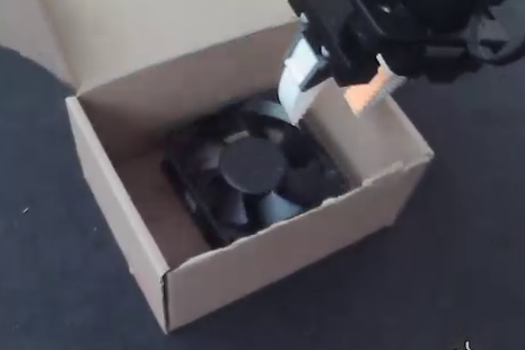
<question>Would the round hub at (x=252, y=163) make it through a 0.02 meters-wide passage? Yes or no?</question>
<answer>no</answer>
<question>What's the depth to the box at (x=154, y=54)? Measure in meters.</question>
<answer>roughly 0.351 meters</answer>
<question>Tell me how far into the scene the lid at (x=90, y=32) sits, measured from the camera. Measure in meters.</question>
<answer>roughly 0.347 meters</answer>
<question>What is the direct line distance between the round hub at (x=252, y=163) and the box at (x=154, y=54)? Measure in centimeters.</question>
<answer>roughly 9.2 centimeters</answer>
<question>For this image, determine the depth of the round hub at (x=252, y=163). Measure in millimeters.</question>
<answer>roughly 384 millimeters</answer>
